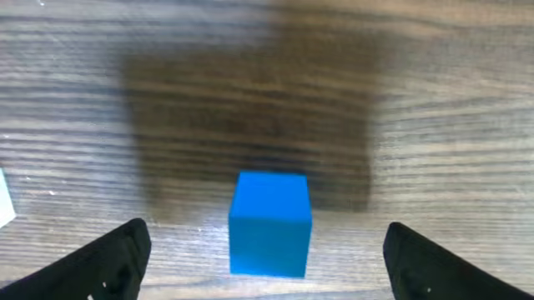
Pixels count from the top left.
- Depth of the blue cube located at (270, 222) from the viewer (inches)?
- 3.3 inches
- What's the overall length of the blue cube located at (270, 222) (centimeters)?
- 3.6 centimeters
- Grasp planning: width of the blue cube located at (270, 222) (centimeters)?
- 2.6 centimeters
